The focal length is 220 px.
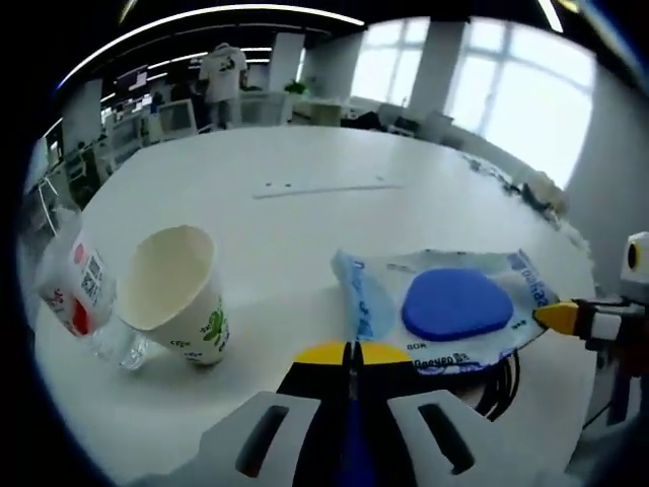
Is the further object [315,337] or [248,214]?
[248,214]

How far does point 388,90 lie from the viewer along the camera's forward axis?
9.105 ft

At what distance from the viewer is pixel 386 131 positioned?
7.079ft

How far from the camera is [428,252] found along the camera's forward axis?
0.214 metres

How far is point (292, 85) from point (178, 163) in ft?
10.581

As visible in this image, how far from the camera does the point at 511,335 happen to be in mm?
132

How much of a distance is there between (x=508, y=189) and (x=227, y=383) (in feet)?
3.879

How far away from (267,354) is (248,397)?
0.123 feet

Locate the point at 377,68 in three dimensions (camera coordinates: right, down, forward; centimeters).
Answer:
(54.6, -319.0, 275.7)

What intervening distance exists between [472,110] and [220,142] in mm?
2600

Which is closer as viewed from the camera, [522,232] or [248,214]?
[248,214]

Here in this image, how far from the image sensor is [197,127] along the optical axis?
1409 mm

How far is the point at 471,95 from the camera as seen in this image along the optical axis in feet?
5.662

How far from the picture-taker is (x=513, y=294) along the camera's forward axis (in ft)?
0.543

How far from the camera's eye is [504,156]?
5.420 feet

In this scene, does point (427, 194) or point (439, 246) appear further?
point (427, 194)

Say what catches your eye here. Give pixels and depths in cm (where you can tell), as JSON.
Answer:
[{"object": "paper cup", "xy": [178, 293], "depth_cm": 11.8}, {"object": "bottle", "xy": [76, 299]}, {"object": "white counter", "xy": [305, 218], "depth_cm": 27.9}, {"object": "clear packet", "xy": [446, 309]}]

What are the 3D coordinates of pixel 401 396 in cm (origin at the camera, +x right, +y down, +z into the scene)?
(1.9, 5.2, 6.2)
